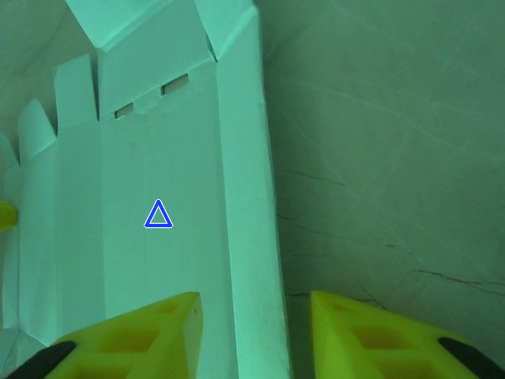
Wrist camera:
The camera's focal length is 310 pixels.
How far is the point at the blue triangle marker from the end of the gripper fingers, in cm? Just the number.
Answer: 8.2
